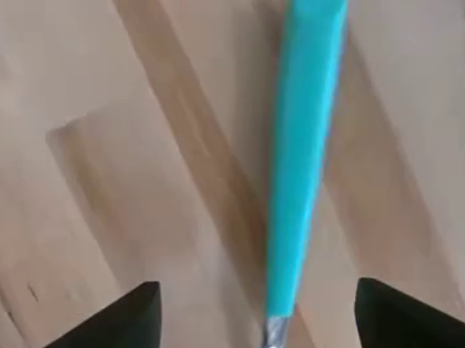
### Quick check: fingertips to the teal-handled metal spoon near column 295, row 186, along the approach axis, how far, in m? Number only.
0.044

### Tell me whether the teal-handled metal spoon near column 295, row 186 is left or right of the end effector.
right

